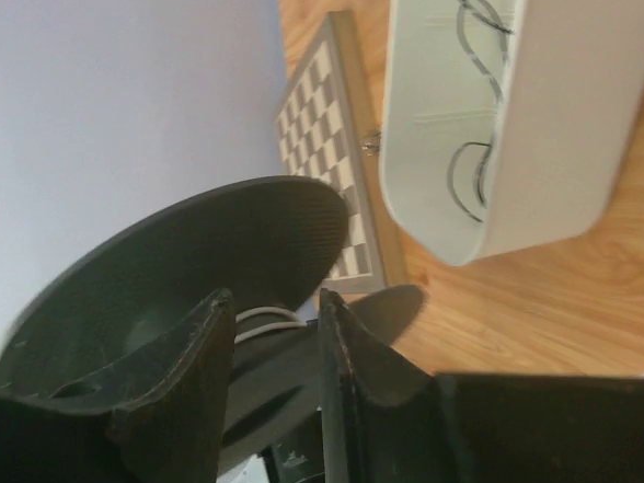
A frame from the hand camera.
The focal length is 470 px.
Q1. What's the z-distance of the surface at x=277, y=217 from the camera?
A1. The depth is 21.4 centimeters.

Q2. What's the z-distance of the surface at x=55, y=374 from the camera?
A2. The depth is 19.6 centimeters.

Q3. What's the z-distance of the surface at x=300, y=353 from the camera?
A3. The depth is 17.9 centimeters.

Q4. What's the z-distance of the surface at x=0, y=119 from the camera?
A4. The depth is 63.0 centimeters.

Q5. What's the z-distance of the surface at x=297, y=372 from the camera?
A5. The depth is 18.0 centimeters.

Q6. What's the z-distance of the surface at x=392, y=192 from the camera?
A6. The depth is 30.2 centimeters.

